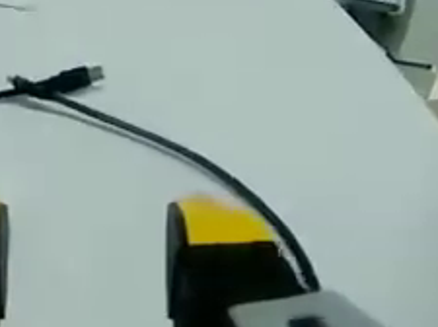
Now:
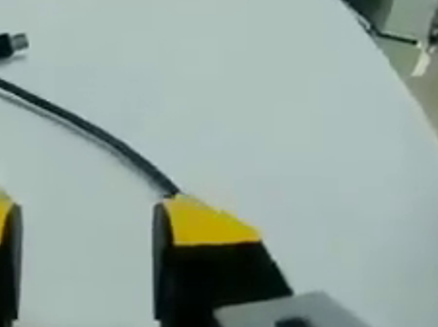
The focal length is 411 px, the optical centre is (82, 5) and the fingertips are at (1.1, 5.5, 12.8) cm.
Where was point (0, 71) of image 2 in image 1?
[84, 100]
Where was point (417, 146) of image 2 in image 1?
[434, 156]
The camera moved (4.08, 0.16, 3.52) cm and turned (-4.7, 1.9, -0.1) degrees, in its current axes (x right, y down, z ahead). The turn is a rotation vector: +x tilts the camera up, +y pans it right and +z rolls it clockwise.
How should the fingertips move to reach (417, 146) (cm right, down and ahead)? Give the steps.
Match in image 1: (434, 156)
Lens distortion: too large to triangulate
Estimated depth ≈ 21.4 cm
Right of the camera ≈ 24.7 cm
Down from the camera ≈ 10.5 cm
Offset = (right, down, depth) - fingertips = (24.7, 10.5, 21.4) - (1.1, 5.5, 12.8) = (23.6, 5.0, 8.6) cm
Is that point where the fingertips would close? no
